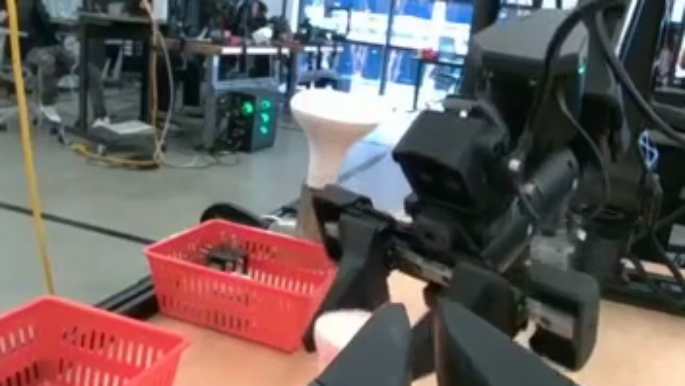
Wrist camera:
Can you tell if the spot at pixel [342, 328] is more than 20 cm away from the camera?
Yes.
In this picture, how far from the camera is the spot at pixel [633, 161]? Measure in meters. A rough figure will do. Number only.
0.64
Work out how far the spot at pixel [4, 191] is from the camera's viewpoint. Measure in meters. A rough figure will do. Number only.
3.29
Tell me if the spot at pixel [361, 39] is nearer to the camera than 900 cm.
Yes.
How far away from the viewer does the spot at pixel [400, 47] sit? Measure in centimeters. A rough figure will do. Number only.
438
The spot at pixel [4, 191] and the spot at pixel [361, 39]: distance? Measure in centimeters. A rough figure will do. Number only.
246
